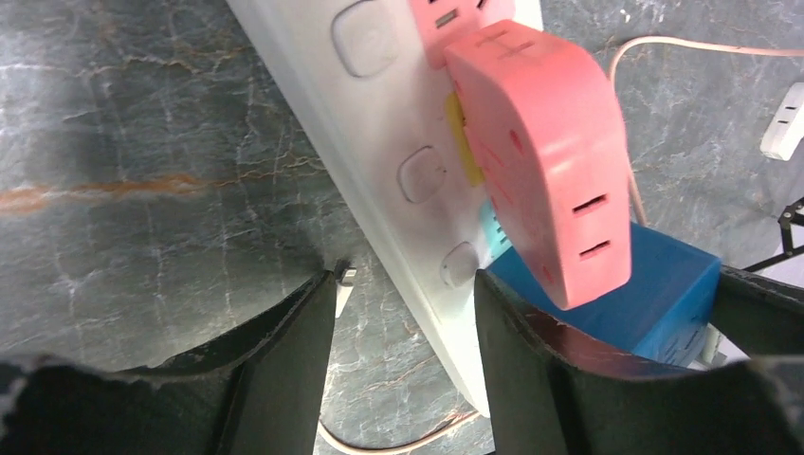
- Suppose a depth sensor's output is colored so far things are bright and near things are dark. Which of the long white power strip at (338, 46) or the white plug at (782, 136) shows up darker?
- The long white power strip.
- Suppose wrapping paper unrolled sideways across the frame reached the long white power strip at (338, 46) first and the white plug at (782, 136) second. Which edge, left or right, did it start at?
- Left.
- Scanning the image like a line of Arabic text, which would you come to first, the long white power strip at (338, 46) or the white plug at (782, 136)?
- The white plug.
